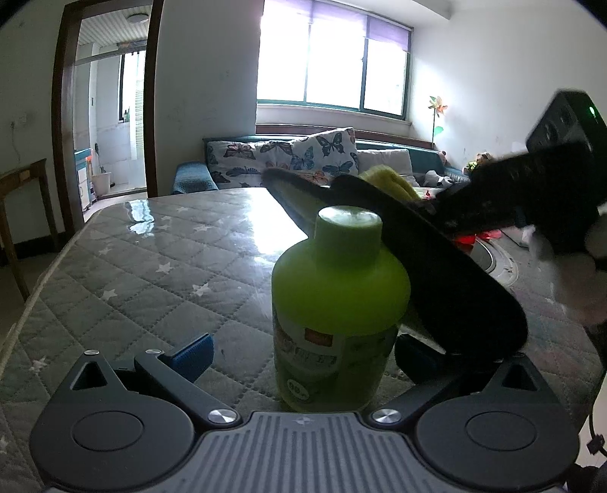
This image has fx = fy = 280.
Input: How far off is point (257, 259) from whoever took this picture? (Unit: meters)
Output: It's about 0.316 m away.
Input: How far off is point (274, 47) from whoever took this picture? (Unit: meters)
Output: It's about 2.092 m away.
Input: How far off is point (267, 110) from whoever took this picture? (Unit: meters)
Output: It's about 2.322 m away.
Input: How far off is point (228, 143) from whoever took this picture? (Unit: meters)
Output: It's about 1.623 m away.
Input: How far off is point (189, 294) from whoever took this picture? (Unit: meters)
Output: It's about 0.247 m away.
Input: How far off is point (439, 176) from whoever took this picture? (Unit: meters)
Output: It's about 2.343 m away.
